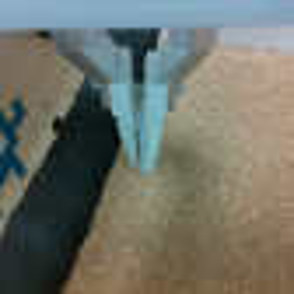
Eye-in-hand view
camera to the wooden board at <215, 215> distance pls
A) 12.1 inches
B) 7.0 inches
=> A
